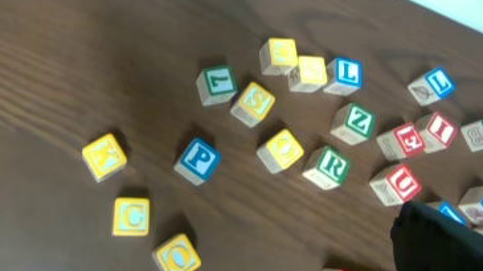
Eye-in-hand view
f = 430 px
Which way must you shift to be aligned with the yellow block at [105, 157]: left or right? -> For the yellow block at [105, 157], it's left.
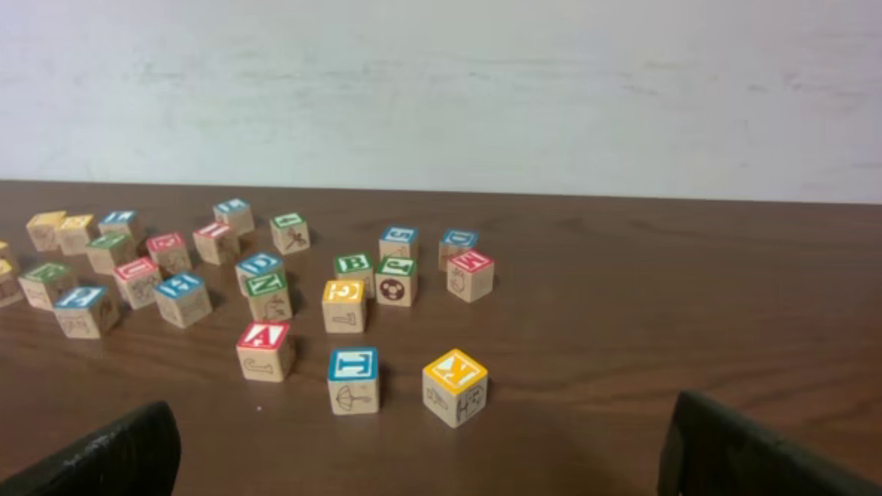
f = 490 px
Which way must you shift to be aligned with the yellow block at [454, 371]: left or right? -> For the yellow block at [454, 371], it's right.
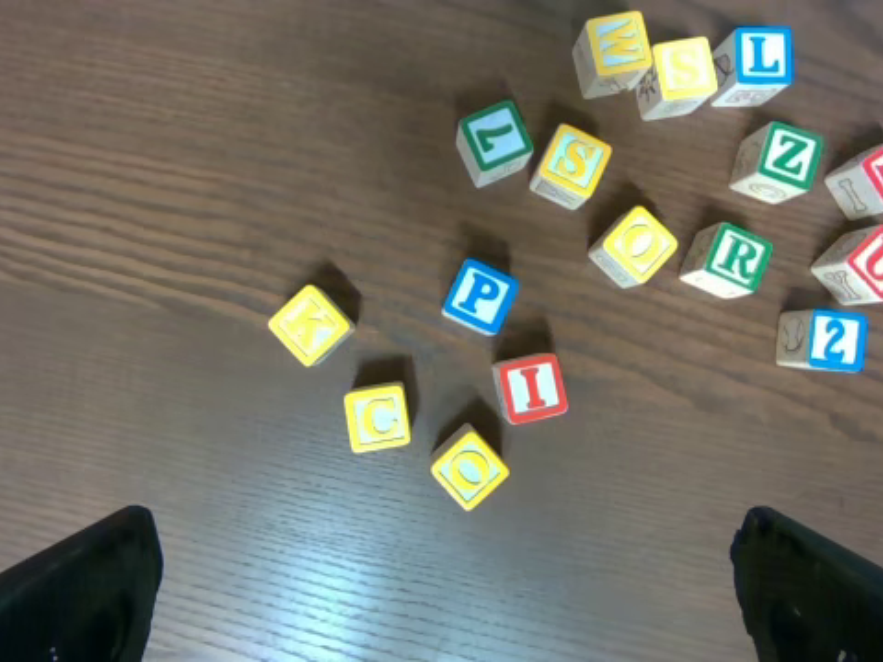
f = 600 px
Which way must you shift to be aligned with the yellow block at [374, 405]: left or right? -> For the yellow block at [374, 405], it's left.
